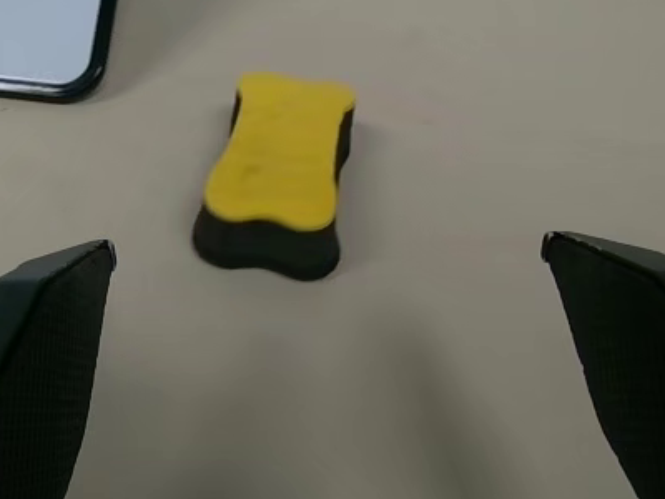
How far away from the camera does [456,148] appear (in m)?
0.22

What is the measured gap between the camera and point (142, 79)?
0.728 feet

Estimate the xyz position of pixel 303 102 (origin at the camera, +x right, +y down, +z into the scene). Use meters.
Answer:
(-0.009, -0.044, 0.194)

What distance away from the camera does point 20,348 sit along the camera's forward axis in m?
0.07

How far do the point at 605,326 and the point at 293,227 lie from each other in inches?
3.29

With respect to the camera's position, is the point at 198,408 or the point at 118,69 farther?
the point at 118,69

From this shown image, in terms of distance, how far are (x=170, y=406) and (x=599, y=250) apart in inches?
3.32

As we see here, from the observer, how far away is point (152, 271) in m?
0.16

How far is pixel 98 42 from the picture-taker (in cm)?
20.4

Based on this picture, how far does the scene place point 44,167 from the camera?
0.18 metres

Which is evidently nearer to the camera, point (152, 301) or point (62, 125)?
point (152, 301)

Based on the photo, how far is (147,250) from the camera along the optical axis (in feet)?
0.56

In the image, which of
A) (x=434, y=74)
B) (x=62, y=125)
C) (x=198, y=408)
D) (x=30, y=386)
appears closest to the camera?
(x=30, y=386)

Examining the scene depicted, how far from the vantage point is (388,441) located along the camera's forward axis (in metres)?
0.14

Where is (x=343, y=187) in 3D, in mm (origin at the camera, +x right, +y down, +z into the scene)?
(3, -19, 200)

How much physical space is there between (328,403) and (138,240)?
0.221 ft

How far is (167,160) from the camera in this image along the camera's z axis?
0.639 feet

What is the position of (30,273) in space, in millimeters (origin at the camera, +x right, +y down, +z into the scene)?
(-37, 3, 78)

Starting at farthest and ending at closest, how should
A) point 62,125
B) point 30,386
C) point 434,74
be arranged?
point 434,74 → point 62,125 → point 30,386

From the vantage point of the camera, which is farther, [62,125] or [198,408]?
[62,125]

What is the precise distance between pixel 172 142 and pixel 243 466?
0.11 m

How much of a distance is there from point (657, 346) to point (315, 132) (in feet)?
0.40

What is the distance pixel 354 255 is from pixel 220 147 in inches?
2.26
